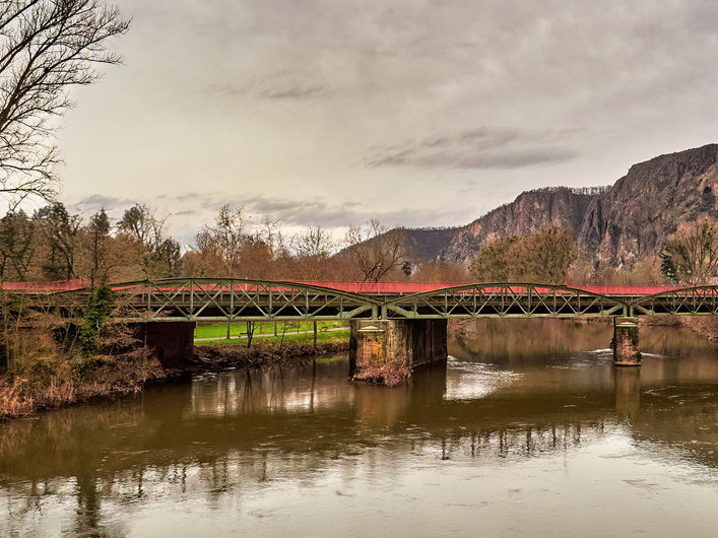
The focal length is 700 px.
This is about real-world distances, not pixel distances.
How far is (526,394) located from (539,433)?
350 inches

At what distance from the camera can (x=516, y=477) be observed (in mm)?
17967

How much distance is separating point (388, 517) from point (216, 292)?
23.5 meters

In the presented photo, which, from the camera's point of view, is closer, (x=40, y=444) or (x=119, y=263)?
(x=40, y=444)

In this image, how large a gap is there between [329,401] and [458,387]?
7244 mm

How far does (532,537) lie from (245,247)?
55.1m

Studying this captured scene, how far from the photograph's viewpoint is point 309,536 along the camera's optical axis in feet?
46.8

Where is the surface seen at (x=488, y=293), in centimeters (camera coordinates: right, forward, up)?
(770, 3990, -147)

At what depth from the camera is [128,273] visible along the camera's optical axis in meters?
53.7

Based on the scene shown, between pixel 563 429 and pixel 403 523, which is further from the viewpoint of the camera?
pixel 563 429

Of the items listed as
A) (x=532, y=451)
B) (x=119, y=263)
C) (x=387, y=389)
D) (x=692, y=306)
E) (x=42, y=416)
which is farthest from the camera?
(x=119, y=263)

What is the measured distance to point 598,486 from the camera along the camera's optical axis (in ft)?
54.5

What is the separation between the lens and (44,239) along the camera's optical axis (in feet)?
192

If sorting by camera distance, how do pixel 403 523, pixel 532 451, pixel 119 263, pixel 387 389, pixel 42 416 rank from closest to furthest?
pixel 403 523, pixel 532 451, pixel 42 416, pixel 387 389, pixel 119 263

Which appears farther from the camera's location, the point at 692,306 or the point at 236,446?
the point at 692,306

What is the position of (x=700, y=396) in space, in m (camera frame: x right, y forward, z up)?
(15.40, 29.23, -5.85)

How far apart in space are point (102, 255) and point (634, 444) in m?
37.6

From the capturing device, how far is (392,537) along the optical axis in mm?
13836

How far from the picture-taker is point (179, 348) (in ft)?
135

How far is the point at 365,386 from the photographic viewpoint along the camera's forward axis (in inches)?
1397

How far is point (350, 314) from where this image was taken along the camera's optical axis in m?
39.0

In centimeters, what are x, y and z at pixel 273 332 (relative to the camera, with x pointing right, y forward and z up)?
(-562, 5607, -477)

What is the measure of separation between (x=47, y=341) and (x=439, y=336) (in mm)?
24256
